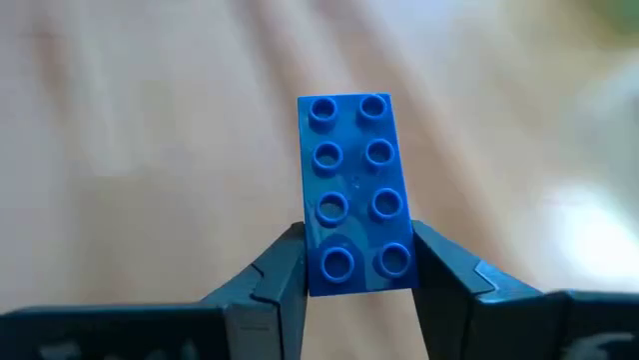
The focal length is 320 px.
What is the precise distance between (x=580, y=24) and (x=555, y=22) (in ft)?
0.09

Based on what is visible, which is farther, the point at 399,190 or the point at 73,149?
the point at 73,149

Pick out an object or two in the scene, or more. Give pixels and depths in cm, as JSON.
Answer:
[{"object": "blue two-by-four studded block", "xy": [353, 185], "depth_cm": 9.3}]

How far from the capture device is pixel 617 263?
189mm

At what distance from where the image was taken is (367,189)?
0.303ft

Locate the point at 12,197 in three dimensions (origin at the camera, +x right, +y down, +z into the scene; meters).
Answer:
(-0.132, 0.007, 0.135)

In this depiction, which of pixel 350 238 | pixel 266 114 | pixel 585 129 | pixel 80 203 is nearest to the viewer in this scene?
pixel 350 238

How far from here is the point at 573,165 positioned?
0.693 feet

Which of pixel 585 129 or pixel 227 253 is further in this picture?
pixel 585 129

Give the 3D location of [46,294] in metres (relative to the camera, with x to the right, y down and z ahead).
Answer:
(-0.109, 0.044, 0.125)

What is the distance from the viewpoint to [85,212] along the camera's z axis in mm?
139

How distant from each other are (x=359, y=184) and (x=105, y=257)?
0.375 ft

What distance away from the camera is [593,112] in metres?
0.24

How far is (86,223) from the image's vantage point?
137mm

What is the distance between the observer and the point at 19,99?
15.0 centimetres

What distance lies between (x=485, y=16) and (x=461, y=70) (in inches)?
2.68

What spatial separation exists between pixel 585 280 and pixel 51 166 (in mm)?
278

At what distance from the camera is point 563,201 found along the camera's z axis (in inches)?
7.79
